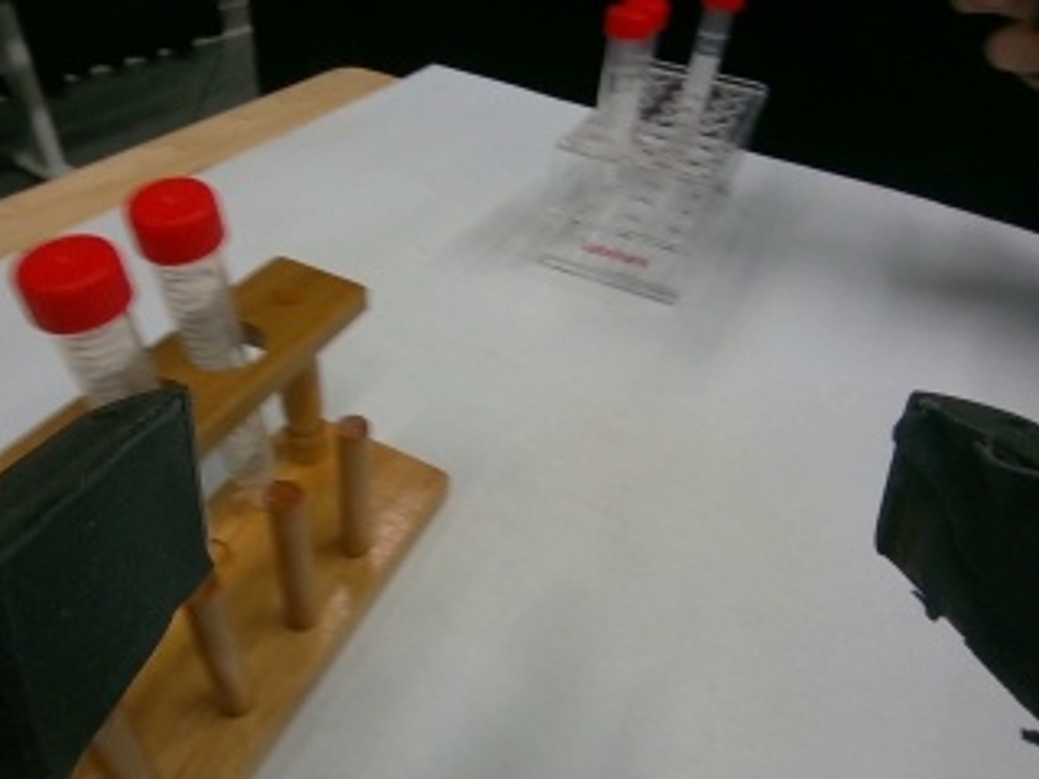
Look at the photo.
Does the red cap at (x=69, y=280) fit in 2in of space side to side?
yes
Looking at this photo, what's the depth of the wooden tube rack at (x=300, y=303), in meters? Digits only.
0.213
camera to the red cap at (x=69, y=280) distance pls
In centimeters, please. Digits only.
13.7
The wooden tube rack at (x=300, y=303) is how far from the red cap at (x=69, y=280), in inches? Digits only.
3.2
